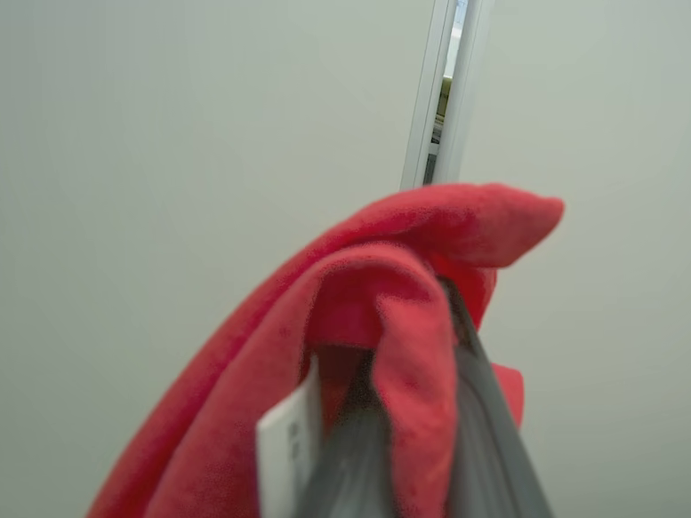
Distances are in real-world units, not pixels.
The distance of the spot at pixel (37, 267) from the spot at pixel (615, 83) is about 80.1 cm.
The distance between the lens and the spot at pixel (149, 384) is 61.9 cm.
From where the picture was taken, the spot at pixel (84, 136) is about 56.6 cm away.
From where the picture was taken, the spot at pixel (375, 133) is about 58.2 cm away.
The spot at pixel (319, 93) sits 57.1 cm from the camera.
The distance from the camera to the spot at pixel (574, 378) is 65.2 cm.
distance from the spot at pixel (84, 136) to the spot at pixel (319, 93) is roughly 27.6 cm
